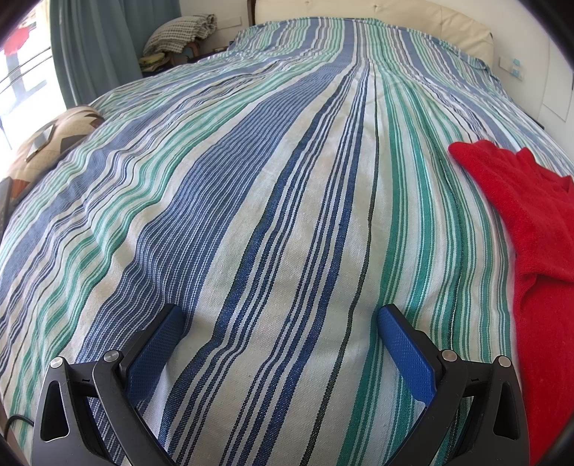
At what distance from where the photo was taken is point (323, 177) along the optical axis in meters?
0.138

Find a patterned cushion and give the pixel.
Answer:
(56,139)

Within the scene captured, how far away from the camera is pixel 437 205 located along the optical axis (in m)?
0.123

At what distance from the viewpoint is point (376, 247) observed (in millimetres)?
104

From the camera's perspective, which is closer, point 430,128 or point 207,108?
point 430,128

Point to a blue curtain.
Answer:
(96,42)

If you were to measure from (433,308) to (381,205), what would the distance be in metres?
0.063

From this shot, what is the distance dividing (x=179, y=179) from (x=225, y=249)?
7.7 cm

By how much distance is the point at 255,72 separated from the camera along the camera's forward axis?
0.408m

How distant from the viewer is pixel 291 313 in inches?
3.39

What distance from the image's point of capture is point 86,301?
8.7 centimetres

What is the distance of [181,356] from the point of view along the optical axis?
0.245ft

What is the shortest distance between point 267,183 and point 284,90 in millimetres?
214

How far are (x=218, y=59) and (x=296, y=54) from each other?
45.8cm

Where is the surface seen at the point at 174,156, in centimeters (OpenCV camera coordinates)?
(-9.4, -6.5, 17.0)

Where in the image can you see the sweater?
(535, 225)

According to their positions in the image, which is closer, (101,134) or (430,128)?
(430,128)

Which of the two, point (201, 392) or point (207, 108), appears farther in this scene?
point (207, 108)

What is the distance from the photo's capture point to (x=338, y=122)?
7.57 inches

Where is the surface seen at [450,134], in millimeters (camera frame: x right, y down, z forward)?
(185, -112, 193)
